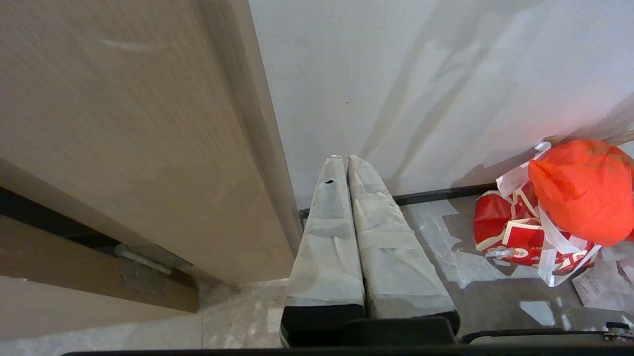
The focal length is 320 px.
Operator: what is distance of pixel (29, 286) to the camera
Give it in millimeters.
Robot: Around 351 mm.
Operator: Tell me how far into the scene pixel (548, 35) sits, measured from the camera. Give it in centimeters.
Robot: It's about 40.9 cm away.
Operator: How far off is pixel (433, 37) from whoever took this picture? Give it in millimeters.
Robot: 388 mm.
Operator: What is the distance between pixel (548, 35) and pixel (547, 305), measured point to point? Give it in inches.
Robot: 24.9 in
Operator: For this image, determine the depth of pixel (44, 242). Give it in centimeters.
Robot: I'd estimate 35.4 cm.
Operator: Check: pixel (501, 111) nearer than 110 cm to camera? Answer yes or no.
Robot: Yes.
